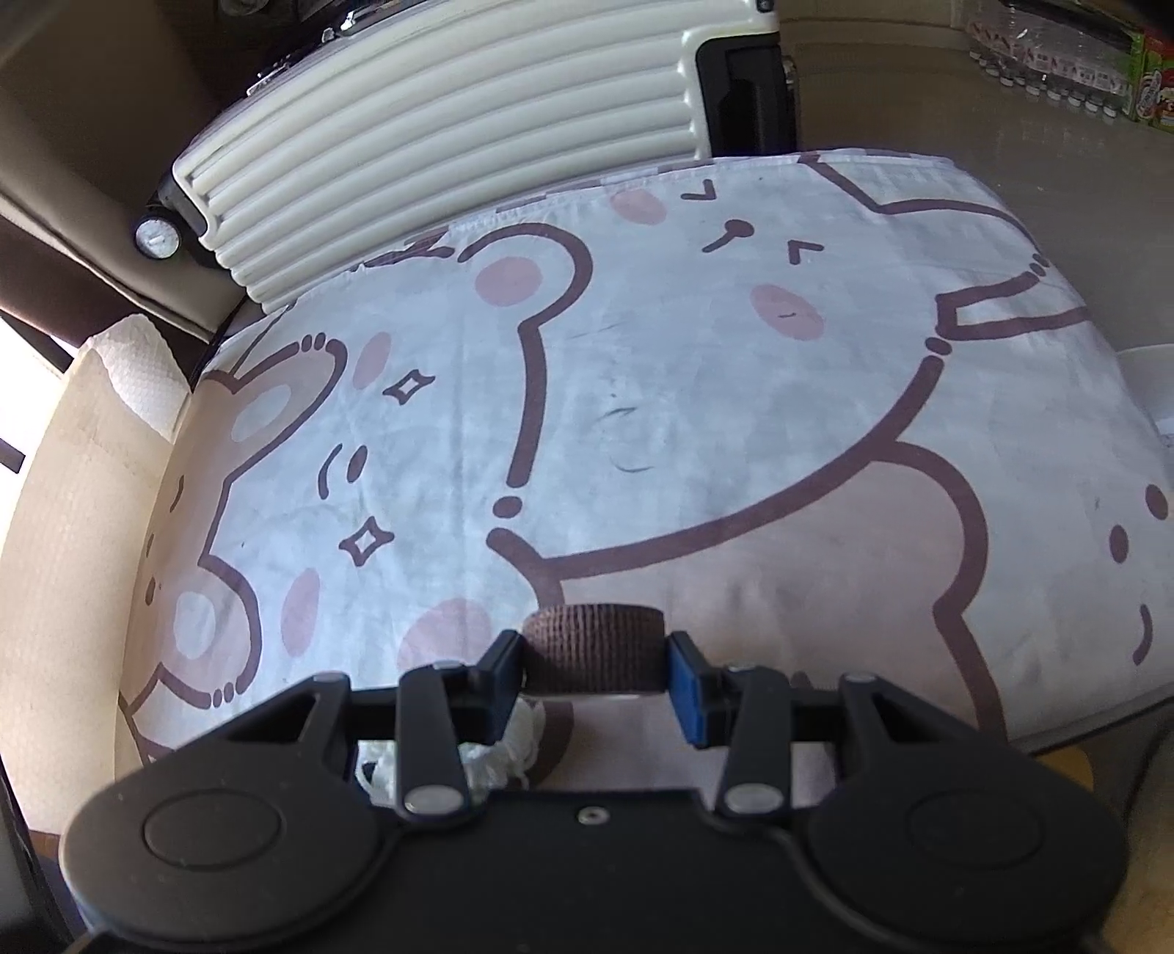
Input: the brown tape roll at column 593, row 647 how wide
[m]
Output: 0.022 m
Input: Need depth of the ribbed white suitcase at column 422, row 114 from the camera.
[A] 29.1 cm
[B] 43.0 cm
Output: [A] 29.1 cm
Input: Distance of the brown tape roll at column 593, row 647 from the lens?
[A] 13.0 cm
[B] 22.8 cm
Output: [A] 13.0 cm
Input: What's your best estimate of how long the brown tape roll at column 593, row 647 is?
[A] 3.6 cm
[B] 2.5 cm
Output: [A] 3.6 cm
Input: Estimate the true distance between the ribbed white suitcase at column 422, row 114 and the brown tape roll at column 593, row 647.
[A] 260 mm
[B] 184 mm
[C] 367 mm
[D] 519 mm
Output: [C] 367 mm
